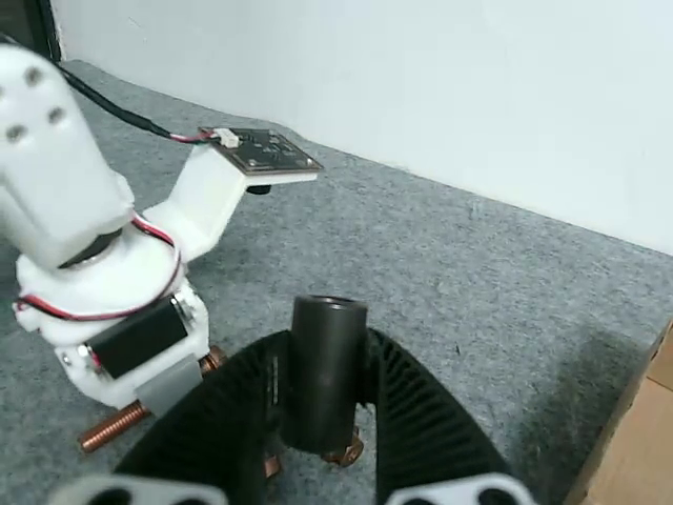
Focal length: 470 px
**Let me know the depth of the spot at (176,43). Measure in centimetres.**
about 53.3 centimetres

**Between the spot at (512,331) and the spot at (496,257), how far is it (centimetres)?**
about 8.2 centimetres

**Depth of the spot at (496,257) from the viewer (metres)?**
about 0.370 metres

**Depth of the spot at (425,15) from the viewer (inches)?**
about 15.9 inches

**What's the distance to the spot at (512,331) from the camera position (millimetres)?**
about 303 millimetres

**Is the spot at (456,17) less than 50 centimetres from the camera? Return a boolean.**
true

